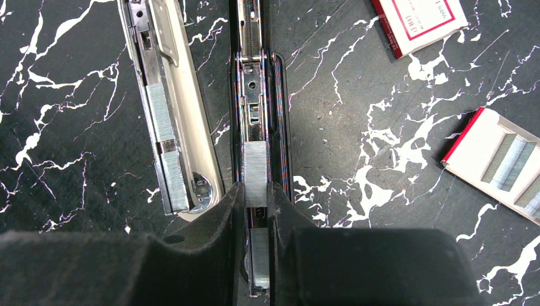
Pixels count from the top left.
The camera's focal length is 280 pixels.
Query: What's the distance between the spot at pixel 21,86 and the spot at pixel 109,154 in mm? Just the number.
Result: 84
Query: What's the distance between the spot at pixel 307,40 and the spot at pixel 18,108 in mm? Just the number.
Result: 215
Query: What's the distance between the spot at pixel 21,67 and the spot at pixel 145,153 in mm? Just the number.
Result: 113
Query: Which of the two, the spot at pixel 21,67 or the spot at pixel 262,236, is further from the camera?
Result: spot at pixel 21,67
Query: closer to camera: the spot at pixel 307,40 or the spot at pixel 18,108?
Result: spot at pixel 307,40
